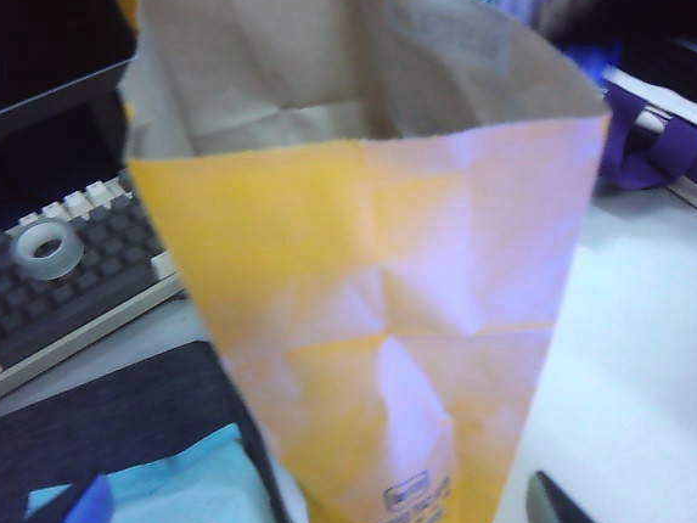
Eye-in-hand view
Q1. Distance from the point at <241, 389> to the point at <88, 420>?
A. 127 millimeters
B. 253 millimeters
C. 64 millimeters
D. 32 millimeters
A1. B.

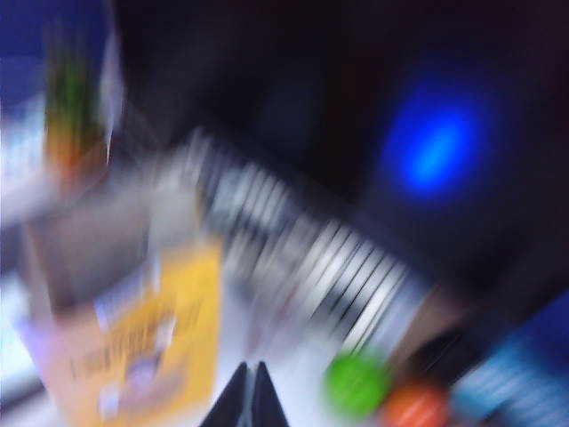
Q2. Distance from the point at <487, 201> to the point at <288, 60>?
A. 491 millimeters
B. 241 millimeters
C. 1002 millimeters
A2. B.

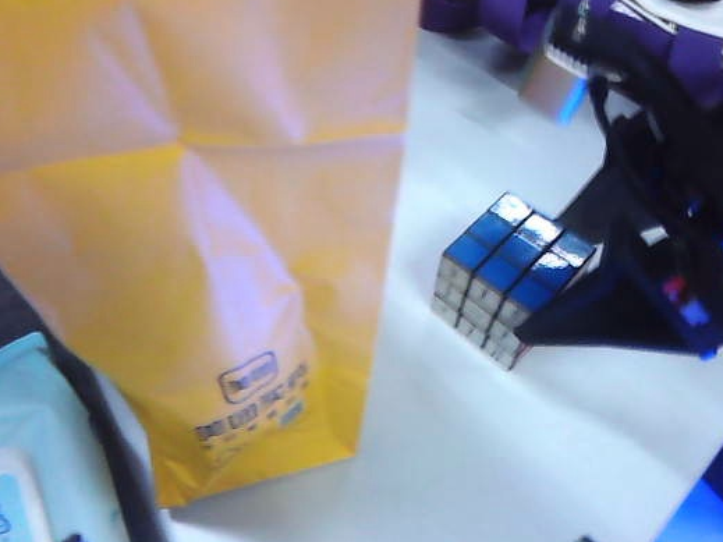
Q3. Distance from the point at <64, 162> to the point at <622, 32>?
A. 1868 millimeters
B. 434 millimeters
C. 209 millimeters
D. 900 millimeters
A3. C.

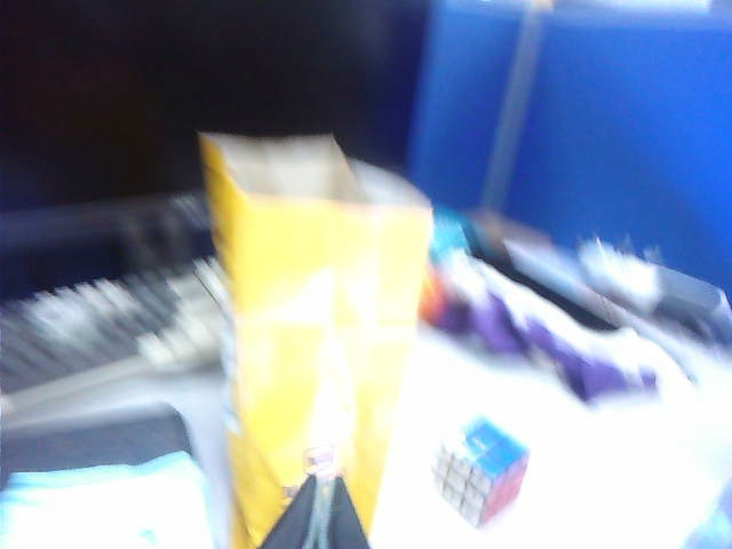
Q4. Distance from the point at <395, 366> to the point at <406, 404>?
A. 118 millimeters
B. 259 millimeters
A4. B.

